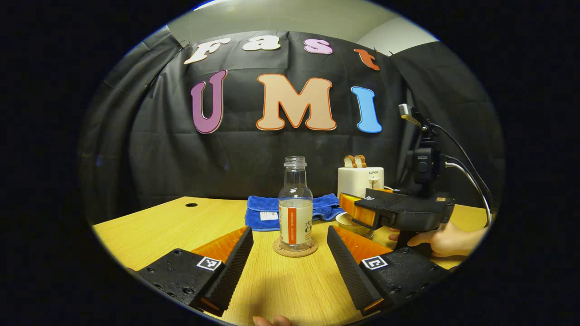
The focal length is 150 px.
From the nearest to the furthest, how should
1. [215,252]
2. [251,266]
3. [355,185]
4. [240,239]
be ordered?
[215,252] → [240,239] → [251,266] → [355,185]

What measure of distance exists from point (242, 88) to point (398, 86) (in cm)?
92.7

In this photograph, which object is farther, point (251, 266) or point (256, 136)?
point (256, 136)

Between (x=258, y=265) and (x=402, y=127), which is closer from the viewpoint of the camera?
(x=258, y=265)

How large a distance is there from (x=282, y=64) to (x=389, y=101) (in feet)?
2.094

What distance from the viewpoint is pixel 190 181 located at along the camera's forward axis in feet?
1.915

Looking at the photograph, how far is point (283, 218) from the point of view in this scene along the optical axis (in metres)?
0.239

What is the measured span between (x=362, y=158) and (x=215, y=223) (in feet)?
1.770

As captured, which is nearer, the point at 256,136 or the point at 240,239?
the point at 240,239

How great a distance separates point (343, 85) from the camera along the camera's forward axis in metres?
0.620

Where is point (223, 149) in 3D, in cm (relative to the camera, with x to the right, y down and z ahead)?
(-29.6, -8.7, 59.3)

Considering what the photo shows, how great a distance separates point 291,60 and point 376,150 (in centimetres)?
69.7

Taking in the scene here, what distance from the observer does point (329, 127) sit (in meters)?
0.623

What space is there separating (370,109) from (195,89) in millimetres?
942

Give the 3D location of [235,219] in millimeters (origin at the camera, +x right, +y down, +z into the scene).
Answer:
(-166, 186, 398)

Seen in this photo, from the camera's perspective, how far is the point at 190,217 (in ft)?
1.191

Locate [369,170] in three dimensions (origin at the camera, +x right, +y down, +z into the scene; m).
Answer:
(0.248, 0.015, 0.406)

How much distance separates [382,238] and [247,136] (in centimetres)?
62.9

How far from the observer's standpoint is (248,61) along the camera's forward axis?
0.562 metres

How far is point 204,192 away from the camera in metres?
0.600

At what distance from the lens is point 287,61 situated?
581 millimetres

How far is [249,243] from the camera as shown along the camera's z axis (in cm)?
12.4

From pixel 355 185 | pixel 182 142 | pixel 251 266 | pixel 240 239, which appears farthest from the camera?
pixel 182 142
